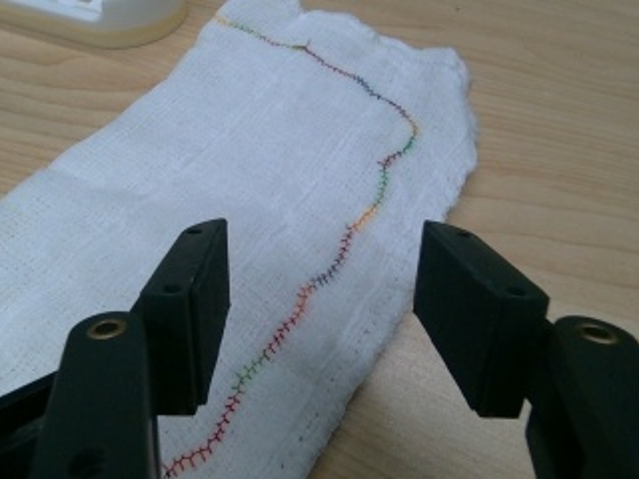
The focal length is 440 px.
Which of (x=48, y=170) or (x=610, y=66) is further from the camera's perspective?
(x=610, y=66)

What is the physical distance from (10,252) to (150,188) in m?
0.054

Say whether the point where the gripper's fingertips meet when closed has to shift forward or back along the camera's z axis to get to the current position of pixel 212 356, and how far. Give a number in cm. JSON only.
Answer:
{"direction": "back", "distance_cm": 3.1}

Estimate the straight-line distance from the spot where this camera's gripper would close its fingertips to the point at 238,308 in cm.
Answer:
4.3

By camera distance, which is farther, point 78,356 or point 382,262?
point 382,262

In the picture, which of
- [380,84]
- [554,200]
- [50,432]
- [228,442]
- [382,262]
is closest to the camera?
[50,432]

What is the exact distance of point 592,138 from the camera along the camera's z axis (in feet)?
0.651

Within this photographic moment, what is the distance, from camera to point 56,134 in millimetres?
179

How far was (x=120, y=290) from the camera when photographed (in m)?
0.142

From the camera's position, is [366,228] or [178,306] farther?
[366,228]

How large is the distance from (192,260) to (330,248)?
3.18 inches

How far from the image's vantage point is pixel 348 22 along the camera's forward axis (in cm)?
22.6

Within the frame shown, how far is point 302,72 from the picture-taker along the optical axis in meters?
0.210

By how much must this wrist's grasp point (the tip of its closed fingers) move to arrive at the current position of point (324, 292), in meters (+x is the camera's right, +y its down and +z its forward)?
(0.001, 0.011, 0.034)

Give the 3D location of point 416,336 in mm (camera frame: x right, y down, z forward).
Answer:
(31, 31, 142)

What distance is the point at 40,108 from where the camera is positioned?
18.7 centimetres

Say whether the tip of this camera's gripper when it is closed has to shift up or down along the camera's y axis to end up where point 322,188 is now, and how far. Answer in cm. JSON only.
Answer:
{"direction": "up", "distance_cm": 2.6}

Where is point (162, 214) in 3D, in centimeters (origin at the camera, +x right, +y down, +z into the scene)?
(-5.9, -0.9, 16.1)

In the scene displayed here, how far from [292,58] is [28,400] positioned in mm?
194

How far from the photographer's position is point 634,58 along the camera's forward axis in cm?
23.3

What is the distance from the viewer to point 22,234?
0.150 m

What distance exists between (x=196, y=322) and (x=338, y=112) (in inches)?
5.76

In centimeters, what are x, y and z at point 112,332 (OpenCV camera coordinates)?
(-3.3, 1.5, 6.7)

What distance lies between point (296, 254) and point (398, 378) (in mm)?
53

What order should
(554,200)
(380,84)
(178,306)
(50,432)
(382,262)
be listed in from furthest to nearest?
(380,84), (554,200), (382,262), (178,306), (50,432)

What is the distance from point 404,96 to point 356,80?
24mm

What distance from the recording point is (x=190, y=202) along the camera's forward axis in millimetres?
164
